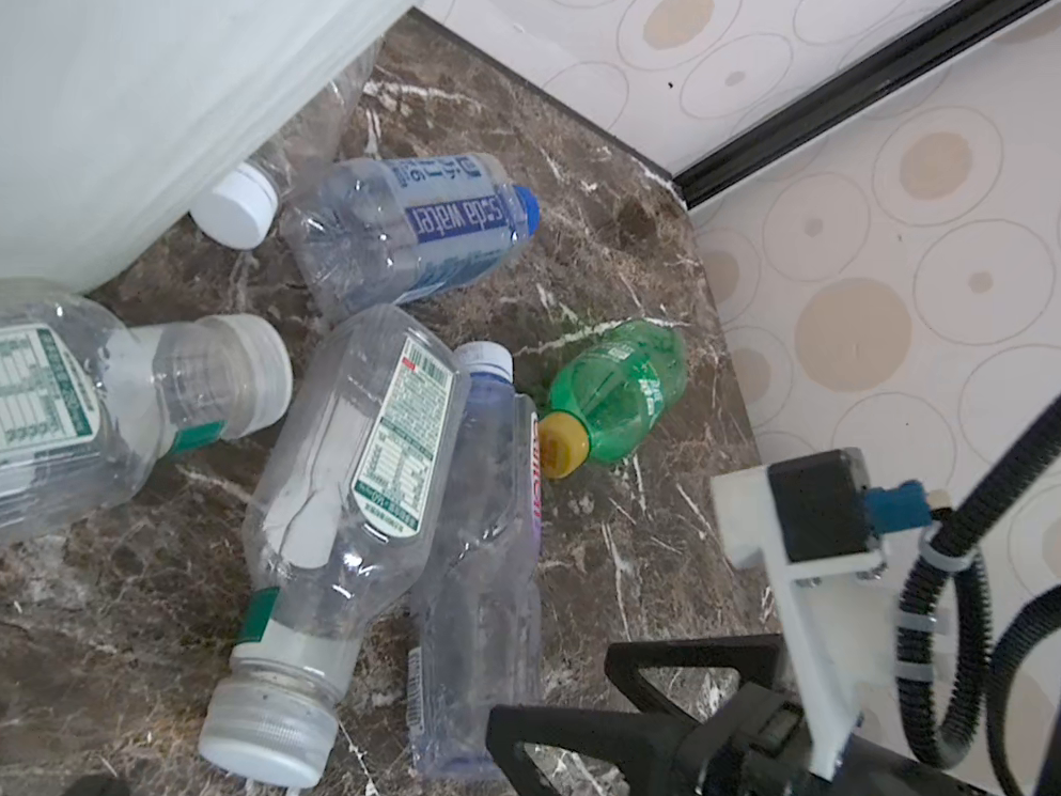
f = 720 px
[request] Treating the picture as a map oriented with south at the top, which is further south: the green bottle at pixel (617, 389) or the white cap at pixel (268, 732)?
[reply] the green bottle
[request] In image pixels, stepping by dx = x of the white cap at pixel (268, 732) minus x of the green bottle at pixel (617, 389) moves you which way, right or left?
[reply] left
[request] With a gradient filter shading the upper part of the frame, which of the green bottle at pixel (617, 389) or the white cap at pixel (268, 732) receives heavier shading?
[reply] the green bottle
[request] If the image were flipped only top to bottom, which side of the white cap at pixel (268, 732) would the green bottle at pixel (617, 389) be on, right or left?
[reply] right
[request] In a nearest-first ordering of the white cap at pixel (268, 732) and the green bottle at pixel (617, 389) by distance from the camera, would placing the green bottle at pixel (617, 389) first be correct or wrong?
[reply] wrong
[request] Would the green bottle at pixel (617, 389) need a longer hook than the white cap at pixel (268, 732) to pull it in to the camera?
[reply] yes
